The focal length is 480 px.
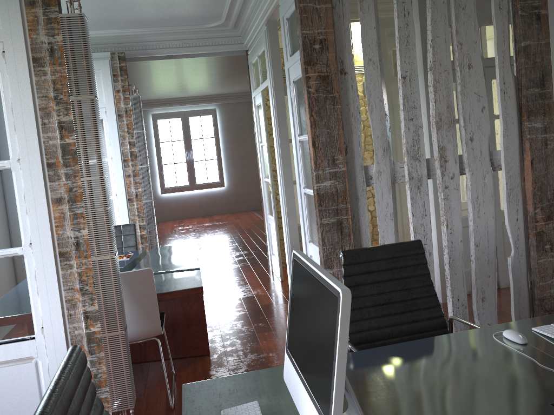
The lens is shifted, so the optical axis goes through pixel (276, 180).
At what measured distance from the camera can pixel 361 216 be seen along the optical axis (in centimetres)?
261

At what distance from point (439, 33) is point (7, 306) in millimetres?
2669

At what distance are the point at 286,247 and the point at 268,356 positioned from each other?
146 centimetres

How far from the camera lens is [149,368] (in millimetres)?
3583

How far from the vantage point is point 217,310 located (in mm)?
4727

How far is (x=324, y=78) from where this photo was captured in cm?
249

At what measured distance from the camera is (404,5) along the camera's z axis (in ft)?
8.55

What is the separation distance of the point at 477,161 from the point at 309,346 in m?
1.89

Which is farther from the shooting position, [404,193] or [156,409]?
[404,193]

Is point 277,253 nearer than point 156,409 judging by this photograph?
No

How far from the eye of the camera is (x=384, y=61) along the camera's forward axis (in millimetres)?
5051

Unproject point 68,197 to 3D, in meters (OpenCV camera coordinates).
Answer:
(-1.03, 0.08, 2.37)

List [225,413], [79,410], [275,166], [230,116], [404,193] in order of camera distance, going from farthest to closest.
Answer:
[230,116]
[275,166]
[404,193]
[225,413]
[79,410]

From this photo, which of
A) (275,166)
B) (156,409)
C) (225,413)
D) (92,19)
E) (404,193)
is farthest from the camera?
(275,166)

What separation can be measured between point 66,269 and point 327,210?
4.43 ft

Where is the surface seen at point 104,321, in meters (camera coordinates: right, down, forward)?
(-0.87, 0.71, 2.41)

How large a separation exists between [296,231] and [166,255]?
130 cm

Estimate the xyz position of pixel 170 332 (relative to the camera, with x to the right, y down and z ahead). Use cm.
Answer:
(-82, 117, 369)

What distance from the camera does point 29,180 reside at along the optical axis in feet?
7.67

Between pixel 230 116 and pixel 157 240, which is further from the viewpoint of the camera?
pixel 230 116

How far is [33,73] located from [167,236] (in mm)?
7493

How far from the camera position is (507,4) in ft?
8.94

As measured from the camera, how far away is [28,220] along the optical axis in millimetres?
2347
